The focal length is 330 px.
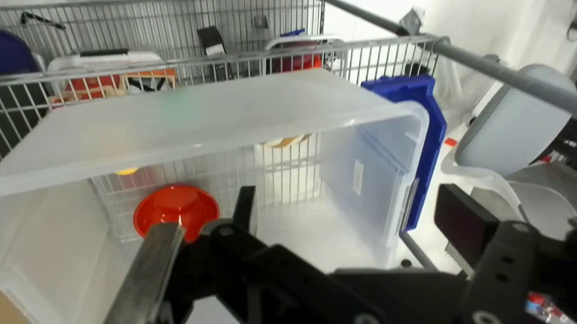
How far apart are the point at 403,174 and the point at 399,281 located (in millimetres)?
416

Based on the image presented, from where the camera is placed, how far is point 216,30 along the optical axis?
44.57 inches

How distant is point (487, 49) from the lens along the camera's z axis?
165.6 centimetres

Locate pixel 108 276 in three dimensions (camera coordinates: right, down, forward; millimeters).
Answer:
(-335, 209, 612)

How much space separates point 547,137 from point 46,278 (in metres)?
1.501

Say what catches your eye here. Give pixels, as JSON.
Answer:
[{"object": "plushie", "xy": [285, 143]}]

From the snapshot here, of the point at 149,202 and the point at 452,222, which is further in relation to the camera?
the point at 149,202

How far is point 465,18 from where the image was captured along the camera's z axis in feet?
4.962

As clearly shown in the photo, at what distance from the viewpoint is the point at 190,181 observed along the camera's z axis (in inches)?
26.07

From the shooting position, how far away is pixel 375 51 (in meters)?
0.719

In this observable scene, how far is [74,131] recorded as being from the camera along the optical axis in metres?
0.431

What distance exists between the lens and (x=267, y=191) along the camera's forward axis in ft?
2.435

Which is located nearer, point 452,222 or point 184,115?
point 452,222

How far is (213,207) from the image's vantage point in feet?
2.152

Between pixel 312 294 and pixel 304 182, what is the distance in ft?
2.245

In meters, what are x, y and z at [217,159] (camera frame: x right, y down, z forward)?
(-0.142, -0.008, 0.655)

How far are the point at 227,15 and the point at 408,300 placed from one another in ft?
4.054

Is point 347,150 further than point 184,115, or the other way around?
point 347,150
